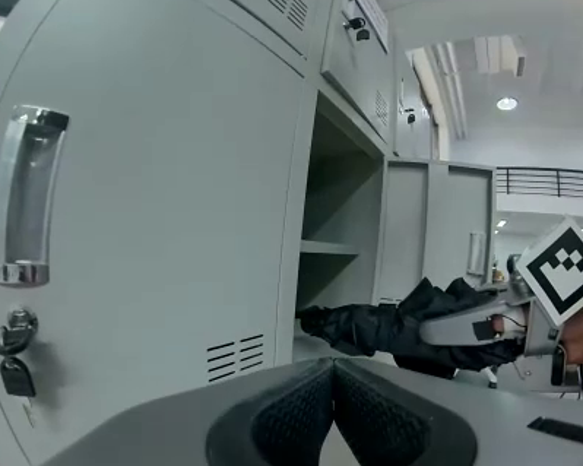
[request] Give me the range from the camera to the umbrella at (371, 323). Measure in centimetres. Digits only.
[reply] 24.3
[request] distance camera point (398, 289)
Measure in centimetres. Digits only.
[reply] 43.1
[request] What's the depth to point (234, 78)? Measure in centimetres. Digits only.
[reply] 19.6
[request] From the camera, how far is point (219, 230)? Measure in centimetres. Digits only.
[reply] 19.7
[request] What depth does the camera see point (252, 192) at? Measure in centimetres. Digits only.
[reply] 22.0
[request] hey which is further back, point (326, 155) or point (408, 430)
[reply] point (326, 155)
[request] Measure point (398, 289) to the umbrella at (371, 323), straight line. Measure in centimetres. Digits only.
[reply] 23.1
